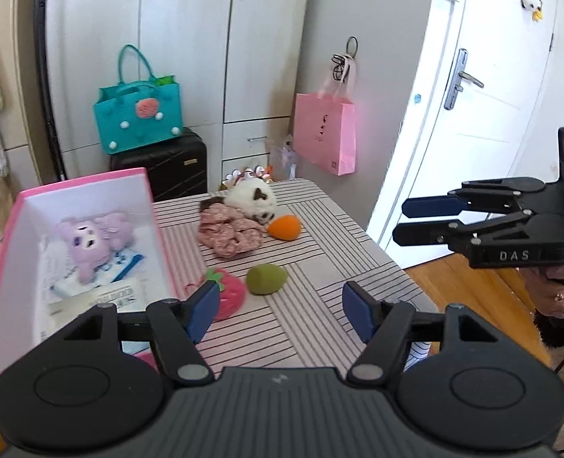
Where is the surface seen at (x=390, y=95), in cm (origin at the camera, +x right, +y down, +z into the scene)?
(34.2, -41.7, 82.1)

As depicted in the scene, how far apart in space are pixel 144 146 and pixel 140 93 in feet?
0.646

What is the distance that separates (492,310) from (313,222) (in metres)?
1.385

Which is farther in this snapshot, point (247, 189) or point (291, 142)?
point (291, 142)

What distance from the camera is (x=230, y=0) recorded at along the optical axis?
2.880 feet

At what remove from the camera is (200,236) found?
444mm

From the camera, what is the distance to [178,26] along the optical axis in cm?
85.1

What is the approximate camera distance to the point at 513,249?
5.47 inches

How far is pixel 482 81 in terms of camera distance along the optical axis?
794 mm

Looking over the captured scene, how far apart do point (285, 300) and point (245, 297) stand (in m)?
0.055

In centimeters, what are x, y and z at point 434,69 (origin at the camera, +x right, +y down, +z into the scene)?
(46.2, -47.3, 71.2)

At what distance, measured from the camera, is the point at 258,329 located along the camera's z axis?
1.142 ft

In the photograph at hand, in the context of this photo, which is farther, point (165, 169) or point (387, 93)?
point (165, 169)

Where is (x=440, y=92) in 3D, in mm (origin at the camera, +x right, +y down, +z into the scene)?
(505, -427, 771)

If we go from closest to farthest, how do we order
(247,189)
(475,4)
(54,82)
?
(247,189)
(475,4)
(54,82)

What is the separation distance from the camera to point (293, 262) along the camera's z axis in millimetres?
446

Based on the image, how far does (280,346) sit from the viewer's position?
333 millimetres

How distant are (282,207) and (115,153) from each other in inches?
27.23

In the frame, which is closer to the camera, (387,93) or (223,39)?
(387,93)

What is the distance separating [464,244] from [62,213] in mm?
485

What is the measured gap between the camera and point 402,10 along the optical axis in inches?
26.14

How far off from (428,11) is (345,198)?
2.504 feet

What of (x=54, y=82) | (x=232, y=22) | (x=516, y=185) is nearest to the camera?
(x=516, y=185)
